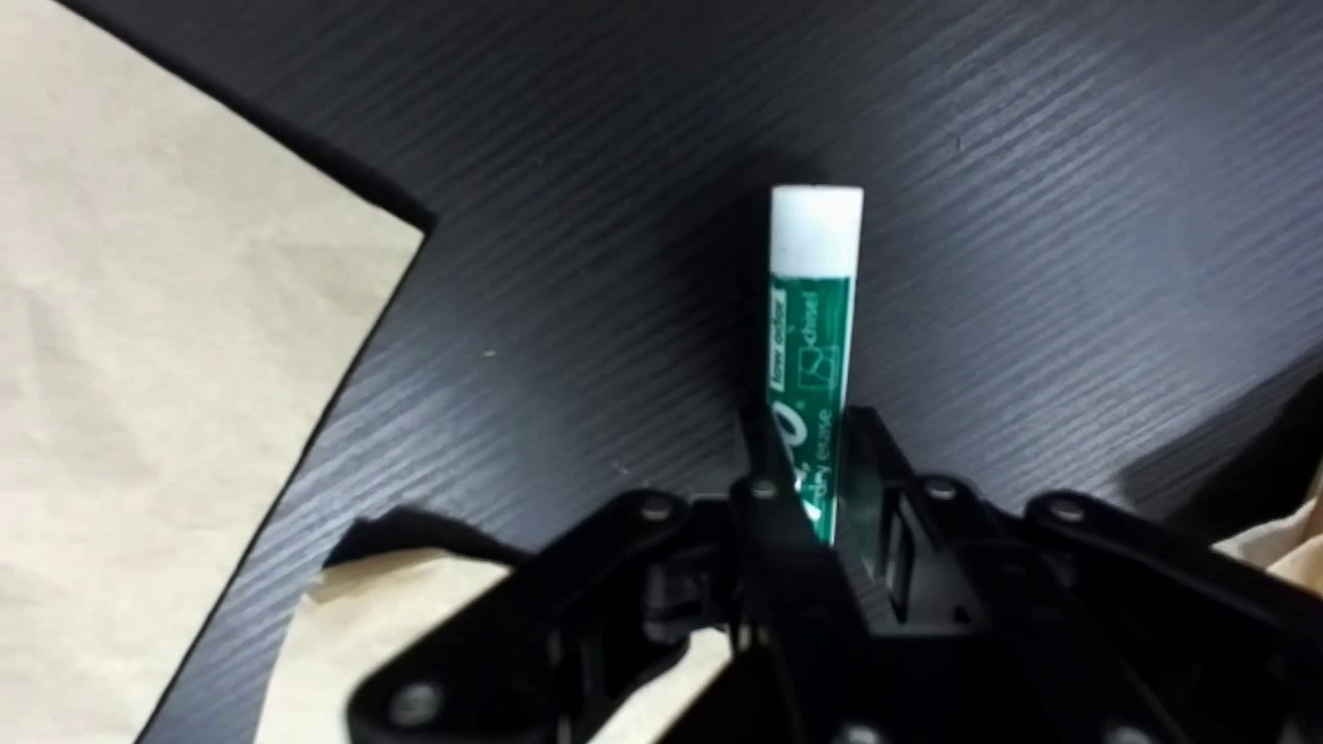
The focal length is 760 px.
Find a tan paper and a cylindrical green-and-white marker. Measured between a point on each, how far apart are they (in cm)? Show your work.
Tan paper: at (200, 265), depth ≈ 16.2 cm
Cylindrical green-and-white marker: at (814, 210), depth ≈ 14.9 cm
Gap in the image plane ≈ 12.9 cm
Depth gap = 16.2 - 14.9 = 1.3 cm
Straight-line distance = √(gap in the image plane² + depth gap²) = √(12.9² + 1.3²) = 13.0 cm
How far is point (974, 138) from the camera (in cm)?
16.4
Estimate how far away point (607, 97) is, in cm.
15.8
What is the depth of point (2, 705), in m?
0.190
